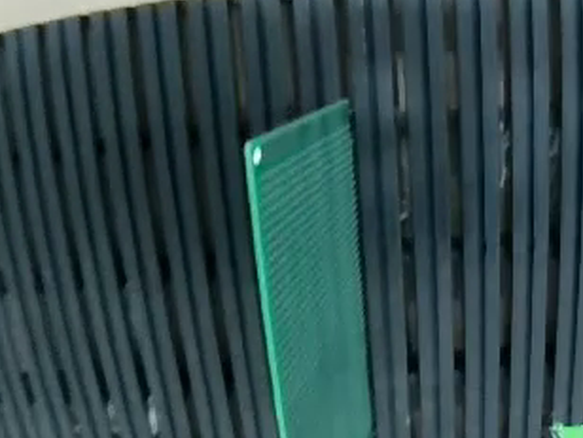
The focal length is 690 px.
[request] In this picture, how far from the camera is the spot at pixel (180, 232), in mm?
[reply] Looks like 224 millimetres.
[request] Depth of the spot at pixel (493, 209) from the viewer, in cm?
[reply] Roughly 21.1 centimetres from the viewpoint.
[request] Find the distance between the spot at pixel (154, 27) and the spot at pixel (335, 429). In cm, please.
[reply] Close to 13.5 centimetres.
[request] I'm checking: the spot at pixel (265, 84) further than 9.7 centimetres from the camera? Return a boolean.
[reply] true
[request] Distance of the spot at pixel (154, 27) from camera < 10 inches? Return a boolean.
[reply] true
